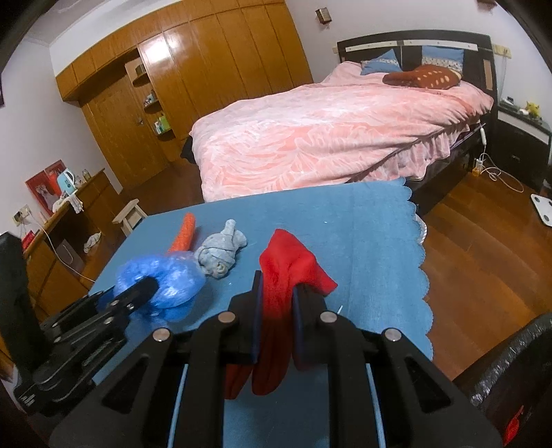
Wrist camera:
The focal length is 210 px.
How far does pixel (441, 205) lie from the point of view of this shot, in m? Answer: 0.828 meters
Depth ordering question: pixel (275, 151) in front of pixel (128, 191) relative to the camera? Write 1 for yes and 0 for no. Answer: 1
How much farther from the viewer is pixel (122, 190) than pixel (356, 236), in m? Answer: 2.690 meters
